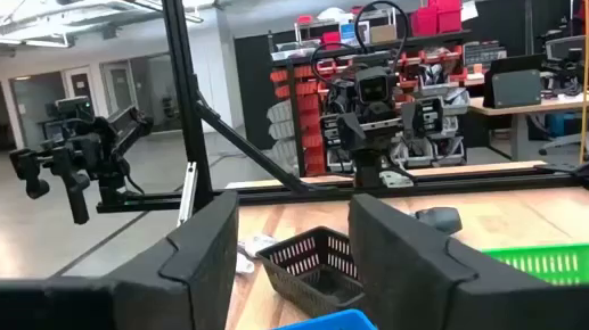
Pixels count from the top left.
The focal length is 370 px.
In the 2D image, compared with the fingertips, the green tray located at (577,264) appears lower.
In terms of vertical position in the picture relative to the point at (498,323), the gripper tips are further up.
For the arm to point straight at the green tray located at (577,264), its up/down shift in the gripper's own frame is 7.3 inches down.
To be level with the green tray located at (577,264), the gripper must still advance 8.0 inches.
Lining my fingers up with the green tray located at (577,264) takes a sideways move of 12.2 inches to the right.
